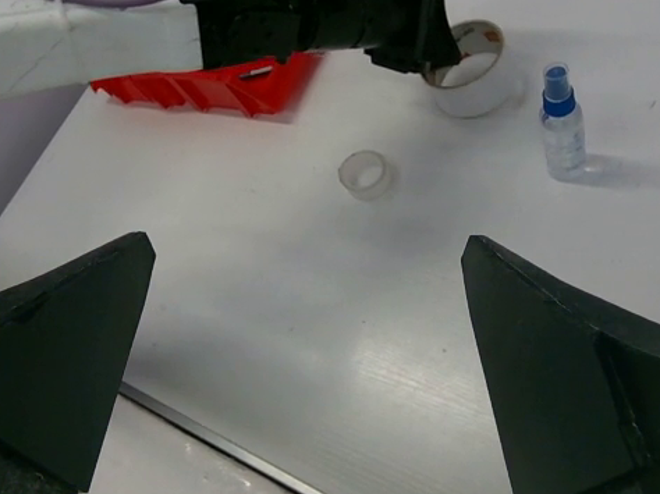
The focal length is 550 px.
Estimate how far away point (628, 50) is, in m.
0.52
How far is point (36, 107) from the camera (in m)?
0.88
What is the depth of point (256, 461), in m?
0.46
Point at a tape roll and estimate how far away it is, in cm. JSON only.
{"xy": [469, 89], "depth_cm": 52.7}
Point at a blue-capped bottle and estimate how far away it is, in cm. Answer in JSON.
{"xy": [561, 114], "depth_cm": 40.9}
